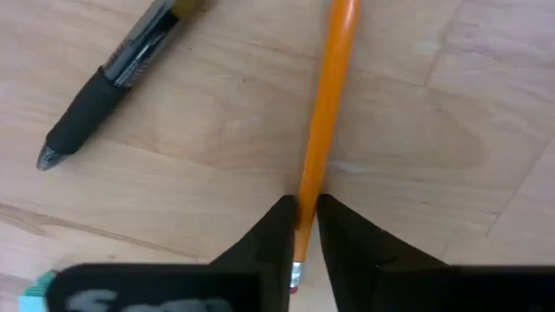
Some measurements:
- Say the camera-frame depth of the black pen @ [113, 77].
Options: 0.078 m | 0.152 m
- 0.078 m
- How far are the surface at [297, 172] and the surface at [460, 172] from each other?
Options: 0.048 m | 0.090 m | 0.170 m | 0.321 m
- 0.048 m
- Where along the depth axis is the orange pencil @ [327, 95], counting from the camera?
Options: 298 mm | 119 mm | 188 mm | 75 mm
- 75 mm
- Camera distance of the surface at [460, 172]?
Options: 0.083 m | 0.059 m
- 0.083 m
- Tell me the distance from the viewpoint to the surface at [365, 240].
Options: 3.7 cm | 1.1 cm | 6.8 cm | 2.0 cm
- 6.8 cm
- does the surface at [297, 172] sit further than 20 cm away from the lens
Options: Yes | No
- No
